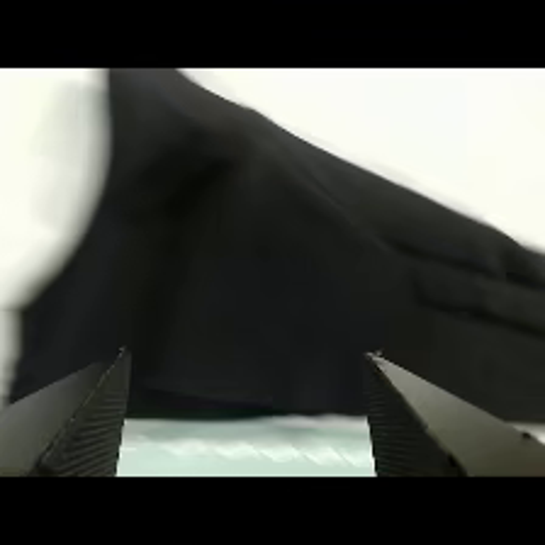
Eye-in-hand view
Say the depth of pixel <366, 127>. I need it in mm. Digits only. 390
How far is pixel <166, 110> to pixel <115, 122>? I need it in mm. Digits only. 29
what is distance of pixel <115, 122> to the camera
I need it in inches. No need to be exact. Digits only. 12
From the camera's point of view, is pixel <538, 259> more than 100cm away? nope
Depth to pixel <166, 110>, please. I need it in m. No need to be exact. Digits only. 0.31
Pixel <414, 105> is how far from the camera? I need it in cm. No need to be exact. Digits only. 41
